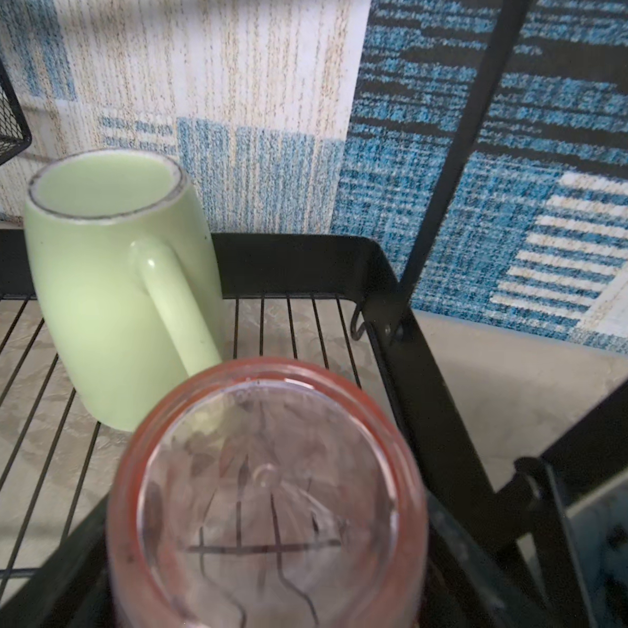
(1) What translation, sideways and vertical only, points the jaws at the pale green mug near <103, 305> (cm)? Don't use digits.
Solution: left: six centimetres; up: three centimetres
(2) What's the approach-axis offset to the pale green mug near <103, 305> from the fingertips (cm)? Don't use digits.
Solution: five centimetres
